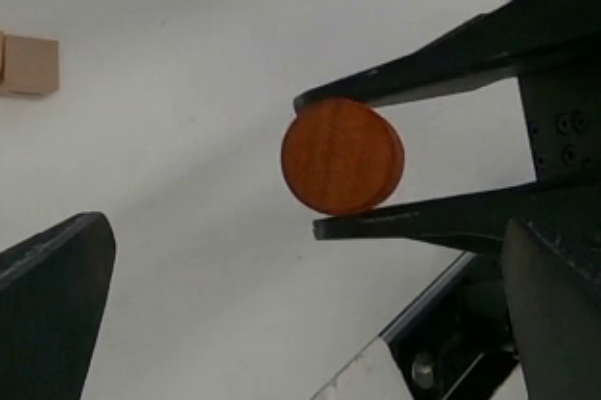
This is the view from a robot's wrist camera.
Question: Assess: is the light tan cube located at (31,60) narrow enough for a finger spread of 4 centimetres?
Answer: yes

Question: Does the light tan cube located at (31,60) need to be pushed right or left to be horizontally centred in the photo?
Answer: right

